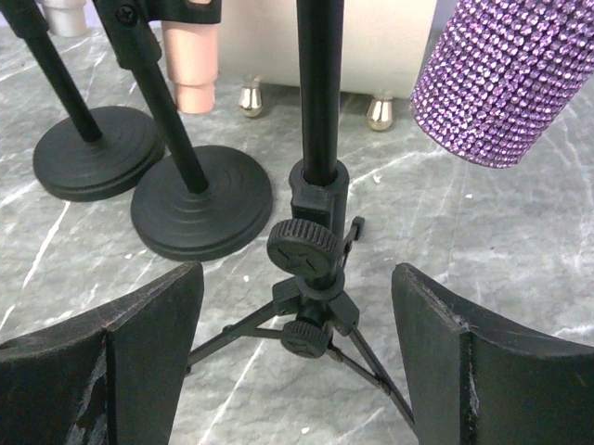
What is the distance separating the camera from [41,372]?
64mm

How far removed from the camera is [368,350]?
0.640ft

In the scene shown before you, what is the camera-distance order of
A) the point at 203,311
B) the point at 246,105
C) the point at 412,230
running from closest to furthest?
the point at 203,311 → the point at 412,230 → the point at 246,105

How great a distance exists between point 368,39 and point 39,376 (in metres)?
0.28

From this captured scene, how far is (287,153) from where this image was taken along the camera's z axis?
14.40 inches

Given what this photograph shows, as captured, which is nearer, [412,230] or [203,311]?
[203,311]

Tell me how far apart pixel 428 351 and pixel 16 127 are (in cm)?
45.7

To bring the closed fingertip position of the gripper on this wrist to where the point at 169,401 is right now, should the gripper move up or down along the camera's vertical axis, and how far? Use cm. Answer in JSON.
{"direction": "down", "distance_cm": 3.4}

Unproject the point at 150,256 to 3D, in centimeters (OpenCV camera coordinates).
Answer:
(-10.9, 2.5, 30.7)

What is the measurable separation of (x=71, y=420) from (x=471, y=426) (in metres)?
0.07

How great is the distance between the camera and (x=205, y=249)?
29.4cm

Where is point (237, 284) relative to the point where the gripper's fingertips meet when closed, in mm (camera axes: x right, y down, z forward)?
(-43, 26, 139)

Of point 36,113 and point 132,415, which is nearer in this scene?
point 132,415

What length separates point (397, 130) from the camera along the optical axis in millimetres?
378

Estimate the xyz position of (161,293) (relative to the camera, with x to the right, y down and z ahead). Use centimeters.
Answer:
(-3.7, 2.0, 11.3)

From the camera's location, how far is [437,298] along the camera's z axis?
4.05 inches

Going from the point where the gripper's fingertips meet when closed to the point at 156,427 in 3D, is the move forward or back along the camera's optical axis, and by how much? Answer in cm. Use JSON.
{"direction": "back", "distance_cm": 4.1}

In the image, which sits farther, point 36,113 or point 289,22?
point 36,113

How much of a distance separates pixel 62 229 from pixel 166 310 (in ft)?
0.85

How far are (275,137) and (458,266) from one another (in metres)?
0.20

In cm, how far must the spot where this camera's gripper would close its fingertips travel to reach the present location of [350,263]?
14.9

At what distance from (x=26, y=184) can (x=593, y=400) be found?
0.42 m

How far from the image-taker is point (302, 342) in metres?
0.18

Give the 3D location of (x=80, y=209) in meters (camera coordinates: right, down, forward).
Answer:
(-0.179, -0.011, 0.339)

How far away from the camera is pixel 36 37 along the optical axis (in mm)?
282

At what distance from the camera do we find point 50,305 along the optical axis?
286 mm

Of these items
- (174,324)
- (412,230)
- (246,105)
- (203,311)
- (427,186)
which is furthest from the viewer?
(246,105)
